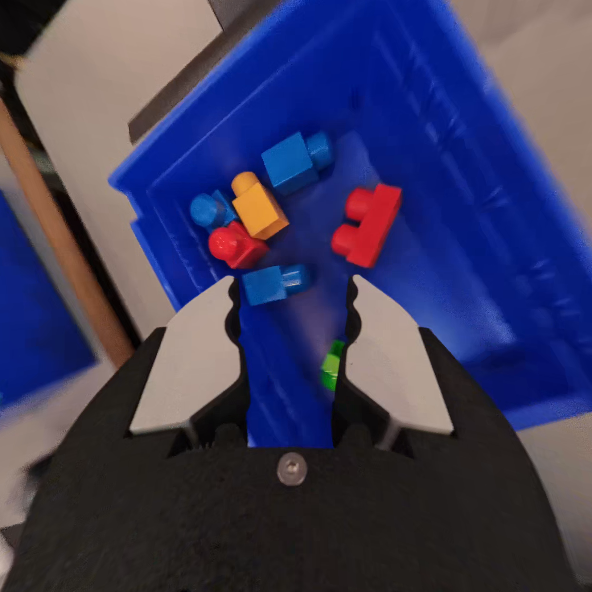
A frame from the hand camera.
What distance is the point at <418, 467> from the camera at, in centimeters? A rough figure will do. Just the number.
5
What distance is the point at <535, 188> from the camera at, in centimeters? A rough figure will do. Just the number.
12
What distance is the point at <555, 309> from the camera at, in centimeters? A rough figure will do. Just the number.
14
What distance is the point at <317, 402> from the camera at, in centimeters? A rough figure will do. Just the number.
26
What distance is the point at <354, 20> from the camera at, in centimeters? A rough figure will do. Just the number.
15
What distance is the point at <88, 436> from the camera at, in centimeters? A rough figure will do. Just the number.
6
